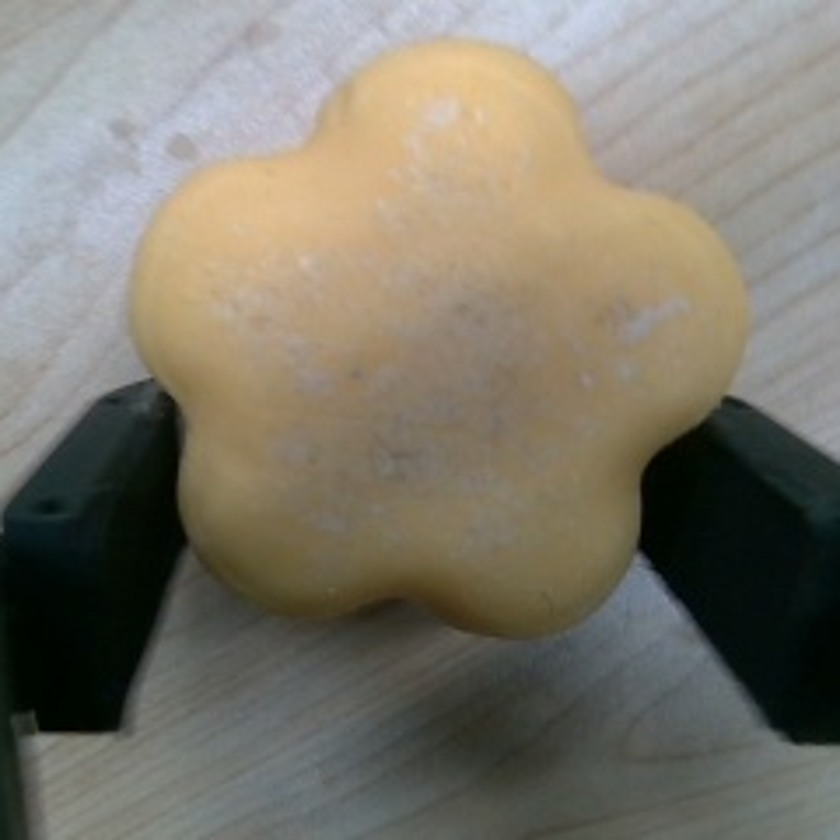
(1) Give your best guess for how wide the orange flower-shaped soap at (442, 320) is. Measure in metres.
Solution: ~0.055 m
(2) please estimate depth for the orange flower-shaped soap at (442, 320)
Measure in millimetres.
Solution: ~68 mm
